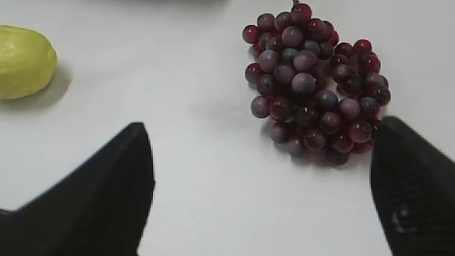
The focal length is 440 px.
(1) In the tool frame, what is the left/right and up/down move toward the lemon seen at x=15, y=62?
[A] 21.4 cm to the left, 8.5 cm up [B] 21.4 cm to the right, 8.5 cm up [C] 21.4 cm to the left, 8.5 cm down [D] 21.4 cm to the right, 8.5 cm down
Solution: [C]
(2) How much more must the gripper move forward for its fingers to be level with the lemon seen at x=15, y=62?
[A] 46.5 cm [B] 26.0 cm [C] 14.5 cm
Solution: [B]
